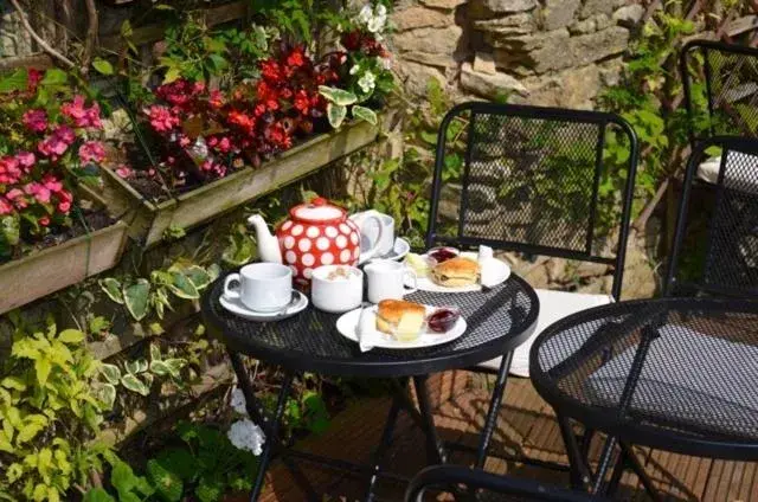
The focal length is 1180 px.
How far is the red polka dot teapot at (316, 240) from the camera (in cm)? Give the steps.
Opposite edges: (259, 256), (384, 223)
Physical size: about 29.7 cm
Size in the image = sqrt((384 - 259)^2 + (256 - 223)^2) = 129 px
Distance = focal length * physical size / size in the image = 1180 * 29.7 / 129 = 271.7 cm
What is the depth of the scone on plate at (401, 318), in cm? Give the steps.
Opposite edges: (375, 320), (426, 320)
Physical size: about 10.5 cm
Size in the image = 426 - 375 = 51 px
Distance = focal length * physical size / size in the image = 1180 * 10.5 / 51 = 242.9 cm
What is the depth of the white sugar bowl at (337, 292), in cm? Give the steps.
Opposite edges: (310, 289), (363, 289)
Physical size: about 11.7 cm
Size in the image = 363 - 310 = 53 px
Distance = focal length * physical size / size in the image = 1180 * 11.7 / 53 = 260.5 cm
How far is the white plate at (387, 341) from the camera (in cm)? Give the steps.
Opposite edges: (337, 330), (467, 322)
Physical size: about 27.3 cm
Size in the image = sqrt((467 - 337)^2 + (330 - 322)^2) = 130 px
Distance = focal length * physical size / size in the image = 1180 * 27.3 / 130 = 247.8 cm
